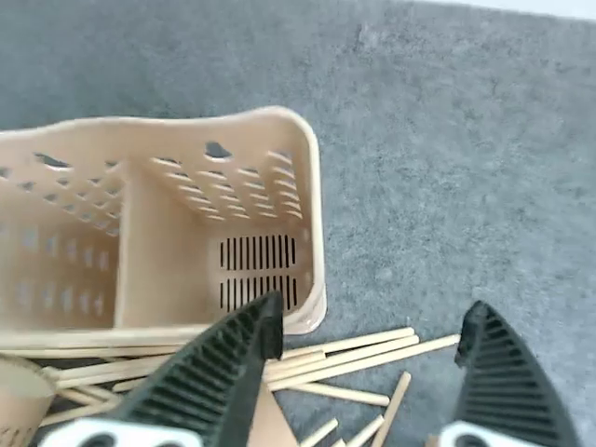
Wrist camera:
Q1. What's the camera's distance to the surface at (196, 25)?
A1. 0.346m

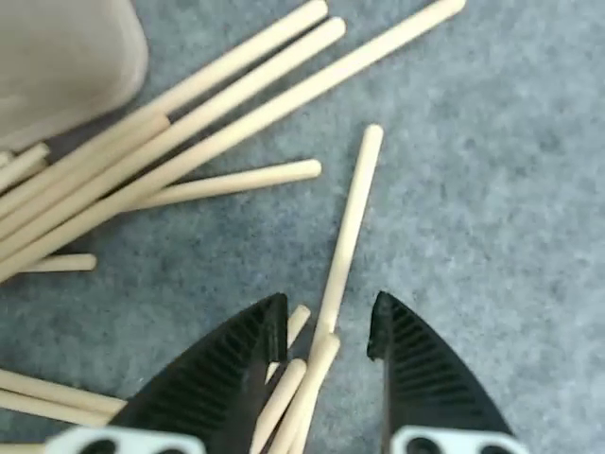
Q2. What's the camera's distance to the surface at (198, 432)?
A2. 0.079m

